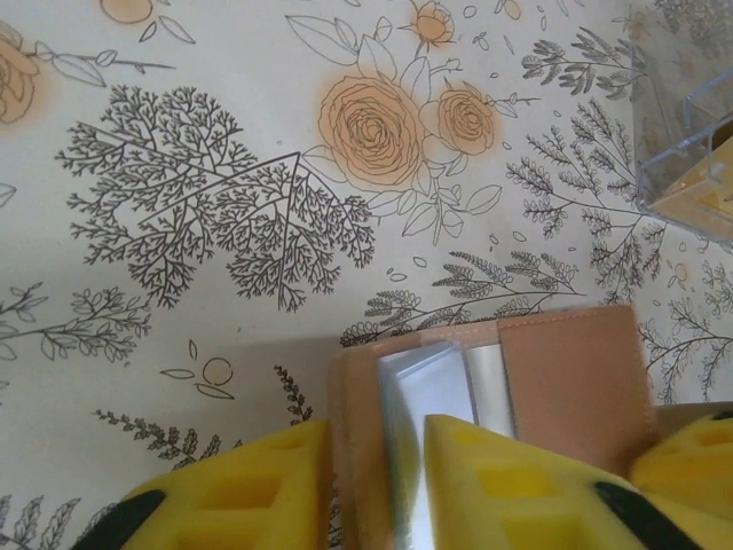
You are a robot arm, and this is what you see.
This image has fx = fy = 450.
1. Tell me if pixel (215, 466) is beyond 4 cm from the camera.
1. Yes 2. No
1
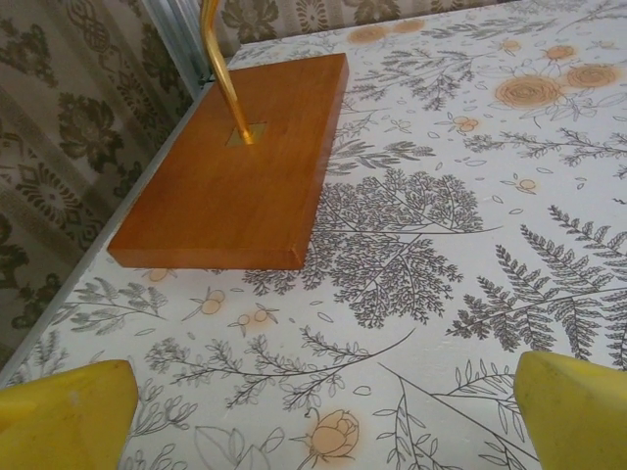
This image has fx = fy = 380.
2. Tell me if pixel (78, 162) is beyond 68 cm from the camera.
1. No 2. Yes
1
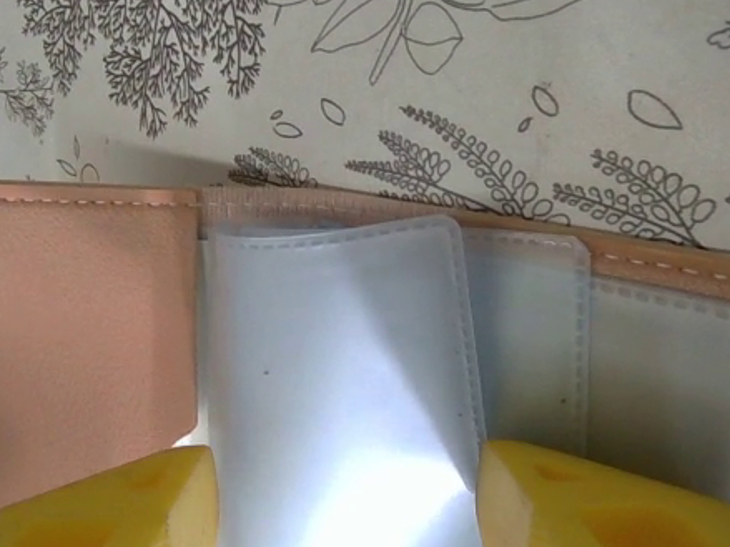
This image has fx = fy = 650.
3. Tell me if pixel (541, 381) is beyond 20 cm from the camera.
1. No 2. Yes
1
